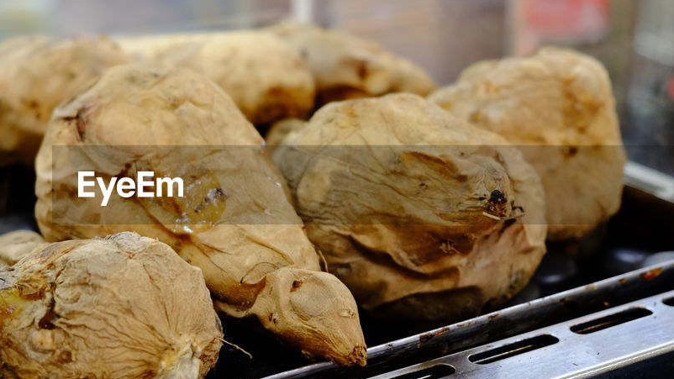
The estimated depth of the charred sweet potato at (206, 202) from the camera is 626 mm.
